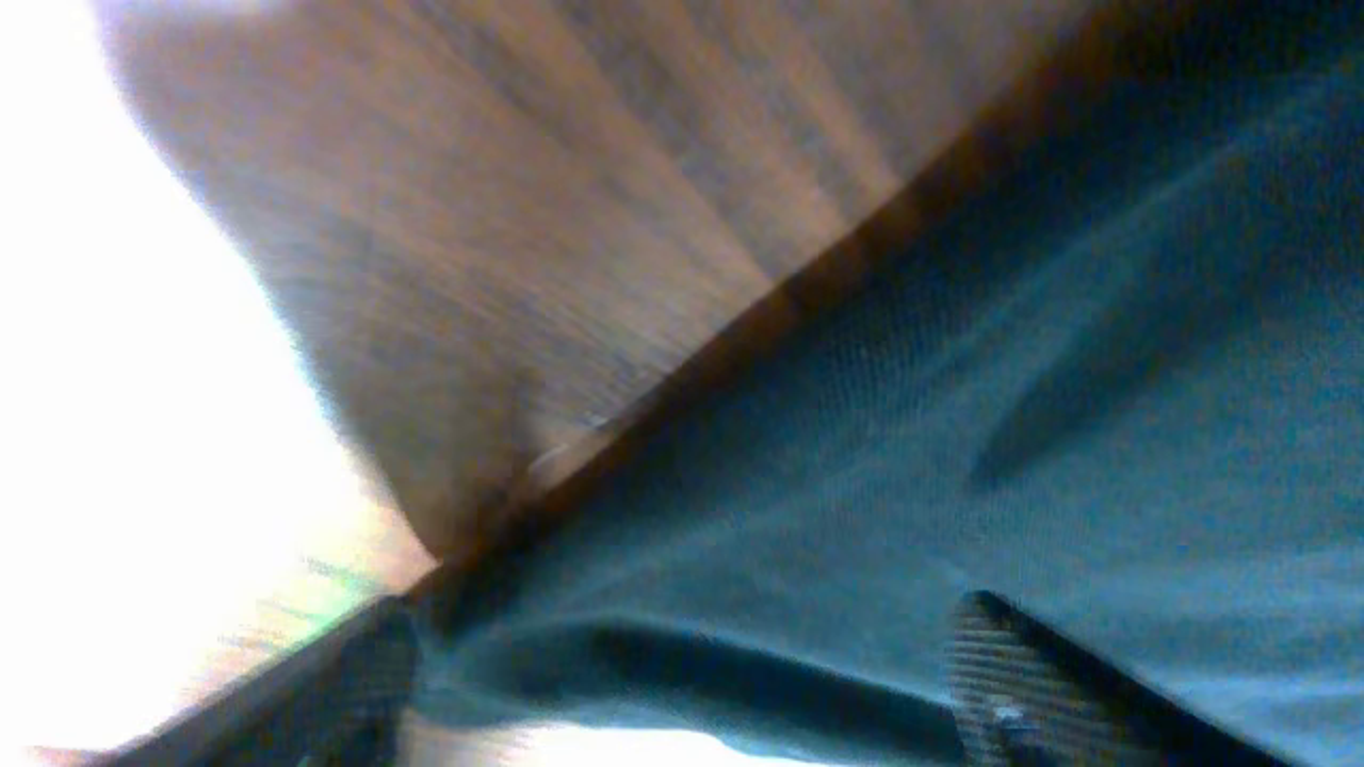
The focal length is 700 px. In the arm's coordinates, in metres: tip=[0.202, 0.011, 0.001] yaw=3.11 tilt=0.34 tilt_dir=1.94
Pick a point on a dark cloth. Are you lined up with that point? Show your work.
Dark cloth: pixel (1053, 429)
Going straight down, the gripper lands at: (670, 557)
Offset right in the picture ≈ 0.053 m
Offset up in the picture ≈ 0.020 m
Picture right, in the arm's axes = (cos(yaw), sin(yaw)) = (cos(3.11), sin(3.11)) = (-1.000, 0.032)
Picture up, in the arm's axes = (-sin(yaw), cos(yaw)) = (-0.032, -1.000)
Move = offset right * picture right + offset up * picture up = 0.053 * (-1.000, 0.032) + 0.020 * (-0.032, -1.000) = (-0.054, -0.018) m
New position = tip + move = (0.202, 0.011) + (-0.054, -0.018) = (0.148, -0.007) m
Length of the move = sqrt((-0.054)^2 + (-0.018)^2) = 0.057 m
Lined up (within 0.02 m)? 0.057 >= 0.02, so no
